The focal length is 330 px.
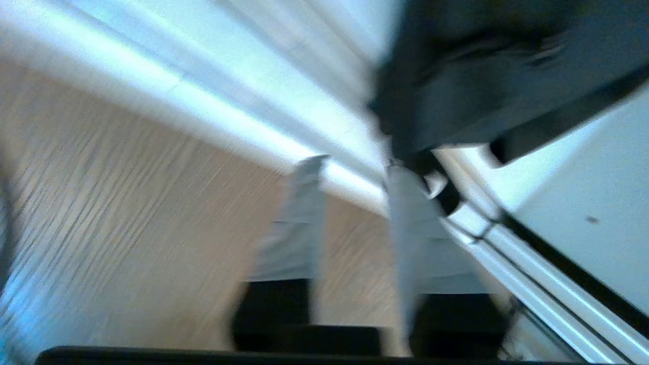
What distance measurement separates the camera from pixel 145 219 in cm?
31.2

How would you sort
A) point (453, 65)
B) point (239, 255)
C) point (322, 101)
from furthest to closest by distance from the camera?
point (239, 255), point (322, 101), point (453, 65)

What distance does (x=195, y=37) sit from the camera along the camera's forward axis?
0.679 ft

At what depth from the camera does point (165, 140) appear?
0.911ft

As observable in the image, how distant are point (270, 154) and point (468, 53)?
21.7cm

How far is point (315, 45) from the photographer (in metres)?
0.224

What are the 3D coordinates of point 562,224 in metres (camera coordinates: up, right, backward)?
(-0.066, 0.410, -0.565)

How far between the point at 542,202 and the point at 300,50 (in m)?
0.567

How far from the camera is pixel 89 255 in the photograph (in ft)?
0.993

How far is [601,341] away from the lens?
47.0 cm

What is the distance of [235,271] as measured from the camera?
43.2cm

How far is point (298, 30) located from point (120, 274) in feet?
0.974

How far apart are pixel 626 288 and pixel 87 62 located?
2.309ft

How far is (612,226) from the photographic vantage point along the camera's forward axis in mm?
522

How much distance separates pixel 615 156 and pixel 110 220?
730mm

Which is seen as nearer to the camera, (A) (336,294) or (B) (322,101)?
(B) (322,101)

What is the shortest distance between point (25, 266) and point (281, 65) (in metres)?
0.274

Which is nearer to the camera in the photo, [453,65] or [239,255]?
[453,65]

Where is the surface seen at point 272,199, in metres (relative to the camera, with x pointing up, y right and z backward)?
(-0.015, -0.062, -0.389)

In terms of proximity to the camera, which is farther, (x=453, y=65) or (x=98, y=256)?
(x=98, y=256)

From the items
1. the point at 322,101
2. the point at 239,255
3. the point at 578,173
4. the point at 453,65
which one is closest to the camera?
the point at 453,65

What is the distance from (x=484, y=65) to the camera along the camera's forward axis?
0.625ft

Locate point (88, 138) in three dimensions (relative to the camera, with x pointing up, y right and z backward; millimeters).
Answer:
(36, -176, -244)
